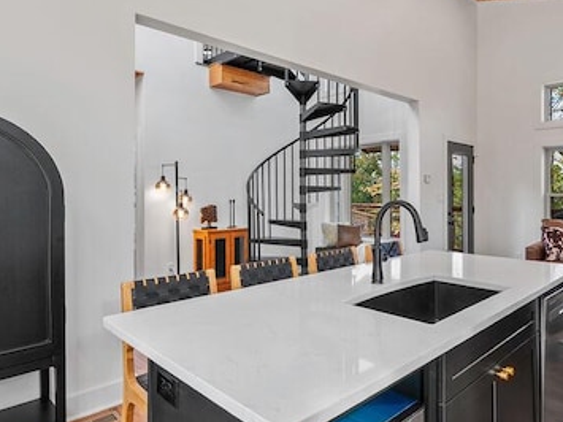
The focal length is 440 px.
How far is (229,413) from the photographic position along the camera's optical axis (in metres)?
1.02

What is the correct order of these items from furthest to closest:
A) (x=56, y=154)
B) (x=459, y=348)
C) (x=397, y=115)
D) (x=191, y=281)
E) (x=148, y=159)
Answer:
1. (x=397, y=115)
2. (x=148, y=159)
3. (x=56, y=154)
4. (x=191, y=281)
5. (x=459, y=348)

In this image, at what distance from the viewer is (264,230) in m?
6.82

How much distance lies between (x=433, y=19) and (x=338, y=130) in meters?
2.06

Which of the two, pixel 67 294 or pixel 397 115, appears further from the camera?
pixel 397 115

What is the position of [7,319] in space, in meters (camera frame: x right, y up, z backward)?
(-1.28, -0.51, -2.22)

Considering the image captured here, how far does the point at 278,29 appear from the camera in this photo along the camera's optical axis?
3761 mm

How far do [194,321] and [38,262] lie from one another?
1.18 metres

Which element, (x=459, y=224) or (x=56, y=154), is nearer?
(x=56, y=154)

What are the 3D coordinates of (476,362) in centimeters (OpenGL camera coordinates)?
(65, -50, -144)

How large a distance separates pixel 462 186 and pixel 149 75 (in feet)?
15.1

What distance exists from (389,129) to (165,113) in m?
3.62

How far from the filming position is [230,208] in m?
6.48

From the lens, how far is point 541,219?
618 cm

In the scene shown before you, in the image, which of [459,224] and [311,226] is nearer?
[459,224]

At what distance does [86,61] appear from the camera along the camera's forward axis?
9.03ft

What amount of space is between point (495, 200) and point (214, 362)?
6554 mm

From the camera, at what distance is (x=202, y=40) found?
336 cm

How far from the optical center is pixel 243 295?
1890 mm

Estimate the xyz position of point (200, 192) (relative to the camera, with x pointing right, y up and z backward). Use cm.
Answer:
(-108, 26, -617)

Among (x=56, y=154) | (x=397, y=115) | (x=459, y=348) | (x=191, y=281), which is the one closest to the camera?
(x=459, y=348)

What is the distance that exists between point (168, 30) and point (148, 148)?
2640 millimetres

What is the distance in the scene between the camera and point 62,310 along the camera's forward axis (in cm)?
236
